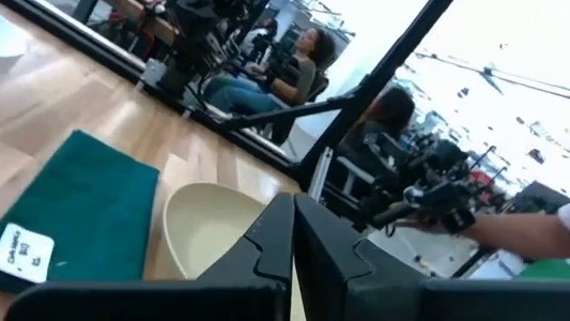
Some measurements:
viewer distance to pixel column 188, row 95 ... 730 mm
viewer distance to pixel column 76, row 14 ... 1540 mm
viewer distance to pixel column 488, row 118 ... 4049 mm
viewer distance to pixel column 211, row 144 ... 686 mm
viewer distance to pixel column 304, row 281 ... 90 mm
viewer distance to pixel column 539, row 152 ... 3830 mm
